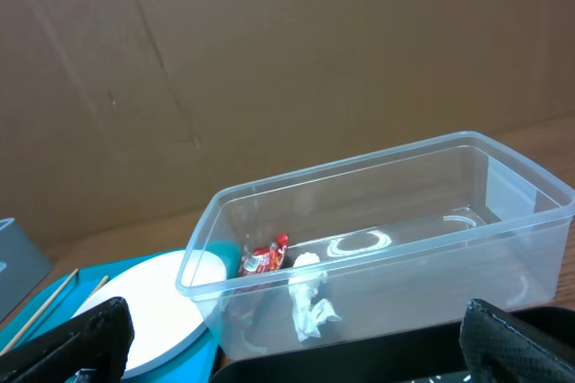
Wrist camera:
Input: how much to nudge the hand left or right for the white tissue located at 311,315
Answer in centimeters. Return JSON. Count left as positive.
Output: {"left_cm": -1.3}
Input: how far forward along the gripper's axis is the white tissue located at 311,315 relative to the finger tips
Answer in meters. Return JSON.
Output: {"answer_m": 0.143}
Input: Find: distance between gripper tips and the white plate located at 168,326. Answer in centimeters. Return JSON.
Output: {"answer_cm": 33.0}
